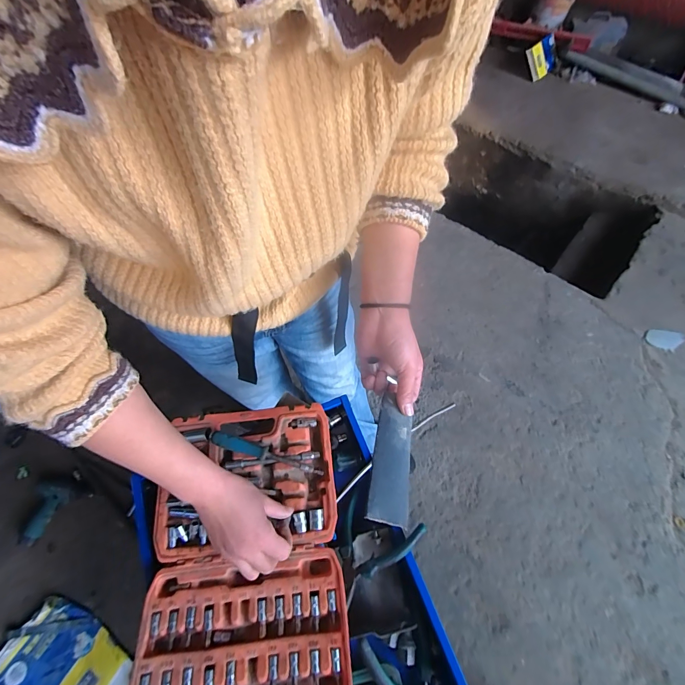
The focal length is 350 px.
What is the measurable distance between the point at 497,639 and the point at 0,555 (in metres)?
1.466

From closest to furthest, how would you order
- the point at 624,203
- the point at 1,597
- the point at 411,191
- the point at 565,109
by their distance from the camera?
the point at 411,191, the point at 1,597, the point at 624,203, the point at 565,109

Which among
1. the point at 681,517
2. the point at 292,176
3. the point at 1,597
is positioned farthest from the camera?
the point at 681,517

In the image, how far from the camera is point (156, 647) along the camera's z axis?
0.407 meters

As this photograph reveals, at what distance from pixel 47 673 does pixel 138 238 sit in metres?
1.224

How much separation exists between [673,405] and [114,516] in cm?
201.1

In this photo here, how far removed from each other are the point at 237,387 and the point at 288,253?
18.87 inches

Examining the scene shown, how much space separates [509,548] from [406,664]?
0.789m

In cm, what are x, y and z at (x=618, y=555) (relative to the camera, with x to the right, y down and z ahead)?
(85.5, 66.0, 107.1)

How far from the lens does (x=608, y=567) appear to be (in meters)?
1.053

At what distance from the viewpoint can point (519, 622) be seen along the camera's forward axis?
0.981 metres

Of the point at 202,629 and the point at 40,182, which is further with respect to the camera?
the point at 202,629

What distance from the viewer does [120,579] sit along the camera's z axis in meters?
1.001

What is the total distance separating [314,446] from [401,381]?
0.206 metres

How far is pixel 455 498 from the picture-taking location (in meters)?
1.126

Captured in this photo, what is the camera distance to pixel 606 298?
5.060 feet

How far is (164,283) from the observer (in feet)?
1.084

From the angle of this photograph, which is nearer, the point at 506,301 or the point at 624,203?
the point at 506,301

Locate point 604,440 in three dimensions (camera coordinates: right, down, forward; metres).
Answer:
(0.922, 0.344, 1.215)

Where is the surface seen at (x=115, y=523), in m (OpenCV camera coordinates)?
(-0.710, 0.567, 1.079)

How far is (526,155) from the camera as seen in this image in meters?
2.023

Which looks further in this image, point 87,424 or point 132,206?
point 87,424

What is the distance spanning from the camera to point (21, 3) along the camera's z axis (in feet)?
0.362
